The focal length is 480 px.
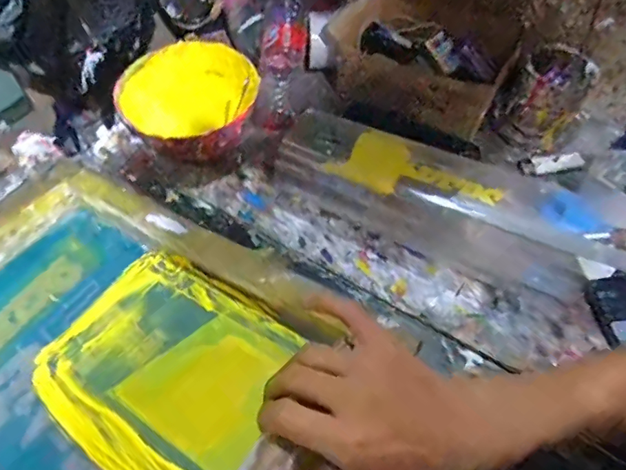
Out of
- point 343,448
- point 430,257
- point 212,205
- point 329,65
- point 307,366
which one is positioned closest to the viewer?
point 343,448

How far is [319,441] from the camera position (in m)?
0.273

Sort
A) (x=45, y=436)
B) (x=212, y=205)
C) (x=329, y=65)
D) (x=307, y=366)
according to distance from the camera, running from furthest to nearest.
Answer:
(x=329, y=65) > (x=212, y=205) > (x=45, y=436) > (x=307, y=366)

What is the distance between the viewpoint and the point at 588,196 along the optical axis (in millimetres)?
560

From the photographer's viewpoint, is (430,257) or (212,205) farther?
(212,205)

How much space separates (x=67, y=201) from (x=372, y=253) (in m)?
0.362

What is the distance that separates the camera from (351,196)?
541mm

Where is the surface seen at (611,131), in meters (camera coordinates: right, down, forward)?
(0.407, -0.141, 0.661)

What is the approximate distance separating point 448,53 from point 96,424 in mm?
616

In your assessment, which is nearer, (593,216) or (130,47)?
(593,216)

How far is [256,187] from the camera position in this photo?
1.990 feet

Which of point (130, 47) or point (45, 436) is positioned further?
point (130, 47)

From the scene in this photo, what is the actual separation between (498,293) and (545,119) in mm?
243

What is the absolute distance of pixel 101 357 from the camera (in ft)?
1.465

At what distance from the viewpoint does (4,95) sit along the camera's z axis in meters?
0.780

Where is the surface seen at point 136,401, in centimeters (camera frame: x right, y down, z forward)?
(-15.4, 14.4, 41.9)

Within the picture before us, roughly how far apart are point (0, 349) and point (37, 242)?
0.131 meters

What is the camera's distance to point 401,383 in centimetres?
28.6

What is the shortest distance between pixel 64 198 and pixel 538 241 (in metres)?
0.551

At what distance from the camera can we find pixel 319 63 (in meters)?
0.697

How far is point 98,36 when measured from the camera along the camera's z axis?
626 millimetres

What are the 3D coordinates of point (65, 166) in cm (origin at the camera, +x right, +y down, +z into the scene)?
(-29.7, -8.2, 56.9)

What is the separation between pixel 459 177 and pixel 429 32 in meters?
0.235
